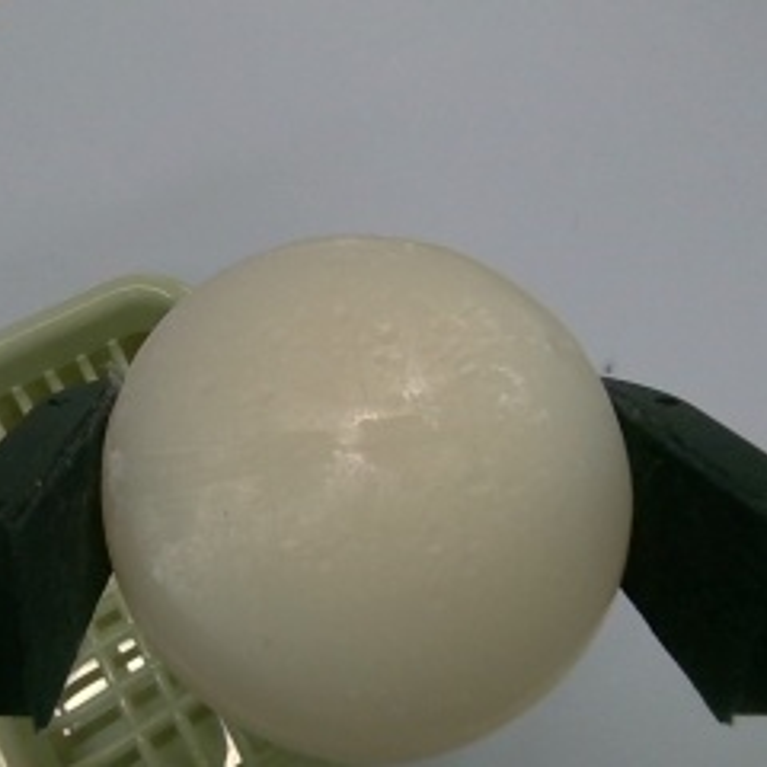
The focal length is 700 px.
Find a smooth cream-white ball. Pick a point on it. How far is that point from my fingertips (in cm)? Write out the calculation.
Where the fingertips would meet: pixel (340, 429), depth ≈ 11.4 cm
Smooth cream-white ball: pixel (369, 471), depth ≈ 7.2 cm
Forward = object depth − fingertip depth = 7.2 − 11.4 = -4.2 cm
Right of the fingertips ≈ 0.0 cm
Down from the fingertips ≈ 0.2 cm
Distance = √(forward² + right² + down²) = √((-4.2)² + 0.0² + 0.2²) = 4.2 cm
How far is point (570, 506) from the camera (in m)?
0.076
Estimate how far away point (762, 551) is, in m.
0.067
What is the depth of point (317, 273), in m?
0.086
